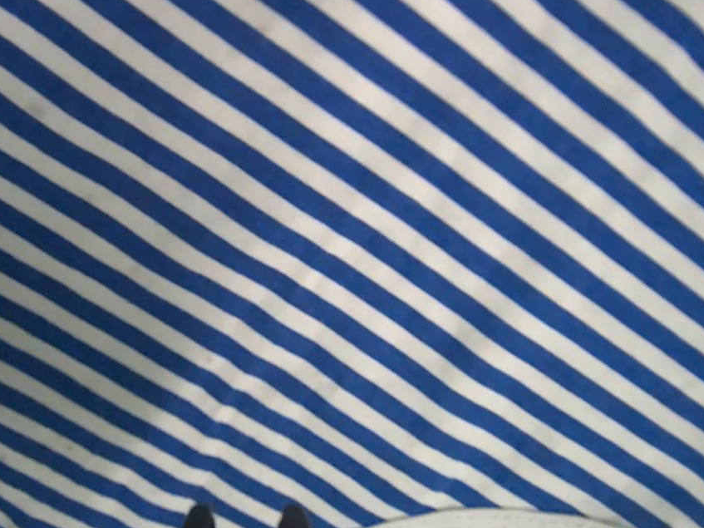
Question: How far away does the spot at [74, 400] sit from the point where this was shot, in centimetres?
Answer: Its depth is about 13.3 centimetres.

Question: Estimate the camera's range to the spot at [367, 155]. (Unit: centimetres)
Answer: The camera is 12.3 centimetres from the spot at [367, 155].

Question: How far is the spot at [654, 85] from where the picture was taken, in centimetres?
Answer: The depth is 12.7 centimetres.

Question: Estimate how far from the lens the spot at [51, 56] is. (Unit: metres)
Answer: Depth: 0.103 metres.

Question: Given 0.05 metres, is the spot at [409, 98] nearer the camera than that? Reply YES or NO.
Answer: NO

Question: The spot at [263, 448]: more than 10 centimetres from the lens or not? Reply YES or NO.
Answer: YES

